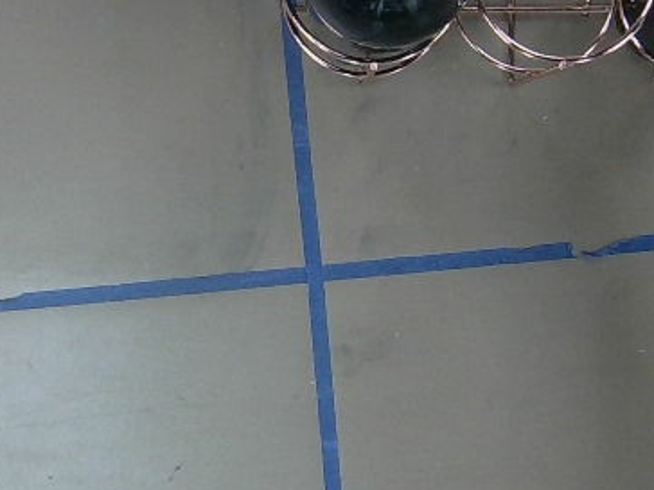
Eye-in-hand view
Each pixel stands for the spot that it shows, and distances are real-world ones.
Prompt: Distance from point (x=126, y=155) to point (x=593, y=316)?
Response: Approx. 0.293 metres

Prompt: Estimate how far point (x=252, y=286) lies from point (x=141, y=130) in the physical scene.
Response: Approx. 0.113 metres

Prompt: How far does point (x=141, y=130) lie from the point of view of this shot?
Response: Approx. 0.486 metres

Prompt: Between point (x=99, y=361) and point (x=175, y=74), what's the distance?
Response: Approx. 0.177 metres

